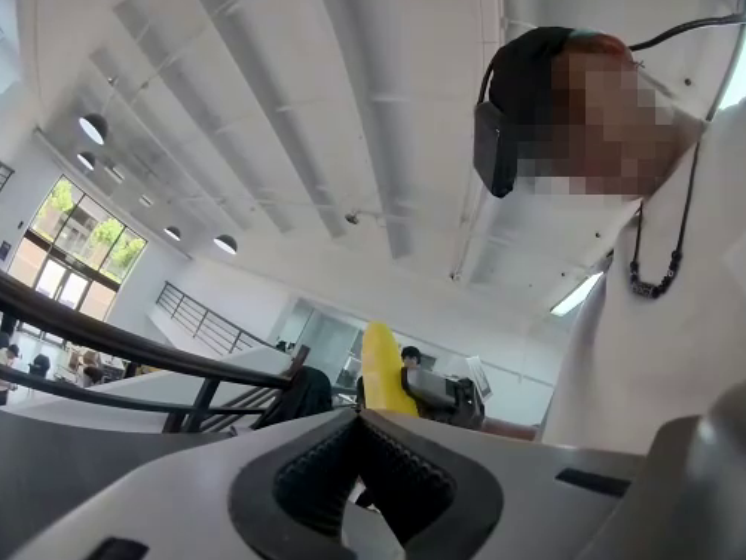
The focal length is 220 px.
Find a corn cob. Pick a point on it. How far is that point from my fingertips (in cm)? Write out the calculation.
Where the fingertips would meet: at (377, 402), depth ≈ 11.0 cm
Corn cob: at (384, 363), depth ≈ 22.2 cm
Ahead = object depth - fingertip depth = 22.2 - 11.0 = 11.2 cm
Right of the fingertips ≈ 1.4 cm
Down from the fingertips ≈ 1.2 cm
Straight-line distance = √(ahead² + right² + down²) = √(11.2² + 1.4² + 1.2²) = 11.4 cm
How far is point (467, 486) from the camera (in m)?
0.048
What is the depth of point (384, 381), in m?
0.207
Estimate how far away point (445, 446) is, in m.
0.069
